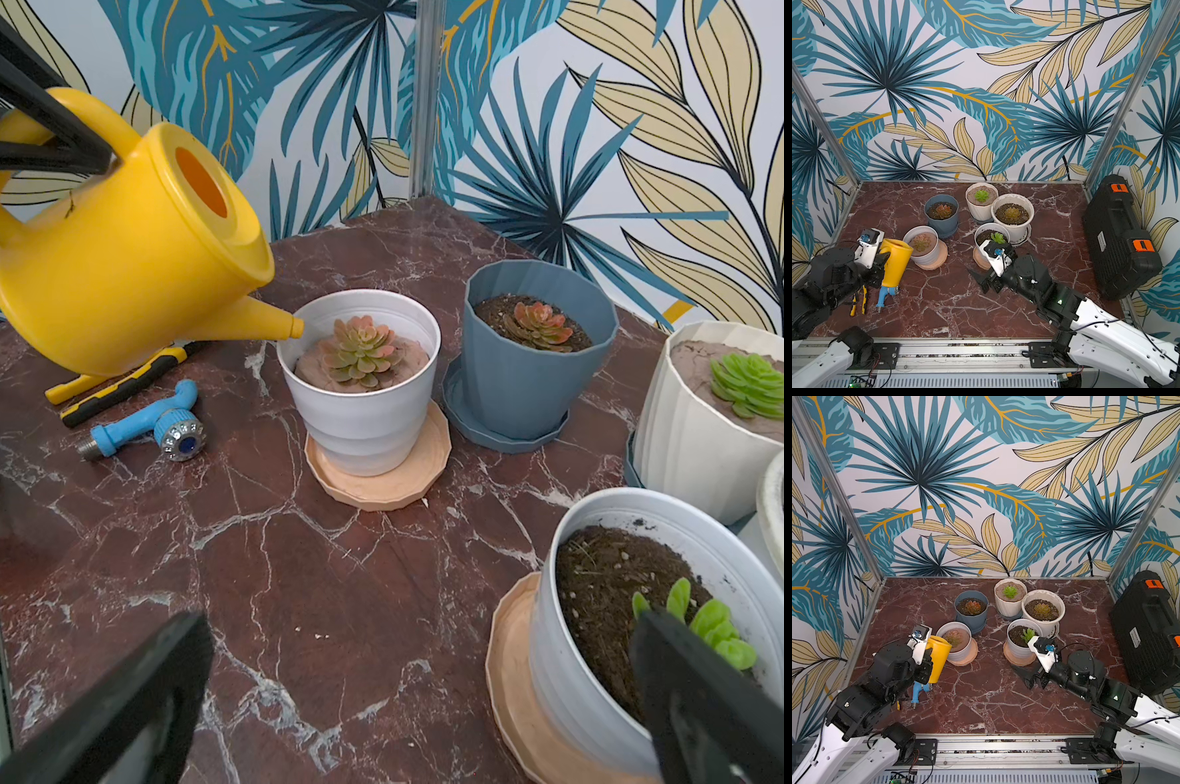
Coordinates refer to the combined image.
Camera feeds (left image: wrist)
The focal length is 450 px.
In the gripper's forward direction, the gap from the tips to the white pot at column 358, row 415 measures 21.2 cm.
Measured left/right from the fingertips, the watering can at column 117, row 263 sits 16.0 cm to the left.
Depth-wise, along the approach, the succulent at column 360, row 350 lies in front of the fingers by 26.6 cm.
From the hand's current position, the white pot at column 358, row 415 is to the left.
